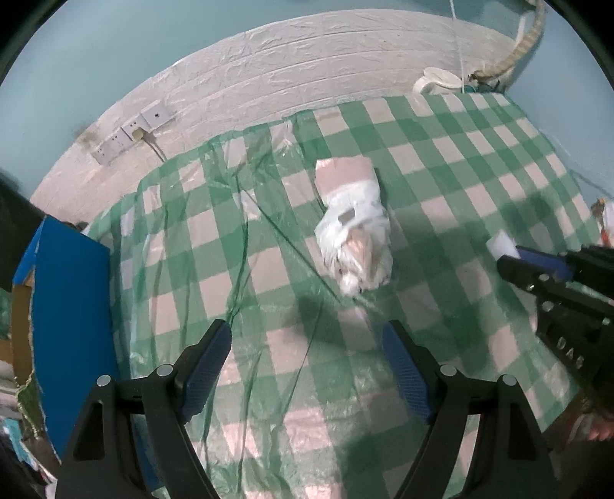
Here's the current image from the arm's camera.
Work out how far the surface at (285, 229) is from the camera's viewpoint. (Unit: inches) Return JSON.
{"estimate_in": 8.1}
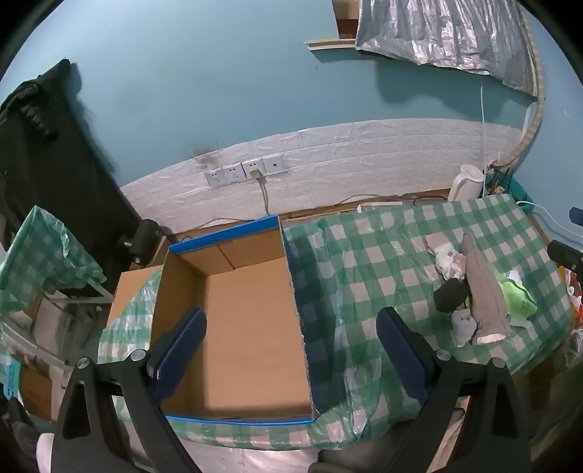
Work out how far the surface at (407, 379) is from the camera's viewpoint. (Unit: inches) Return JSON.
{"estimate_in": 2.7}
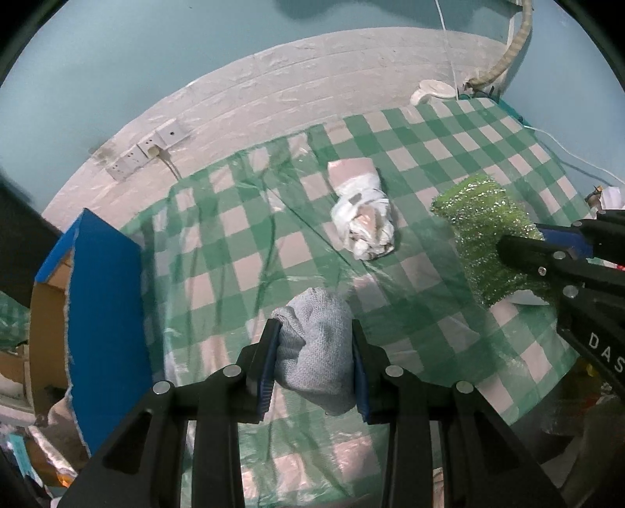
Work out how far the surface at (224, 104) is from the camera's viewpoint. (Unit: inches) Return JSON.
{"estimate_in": 22.3}
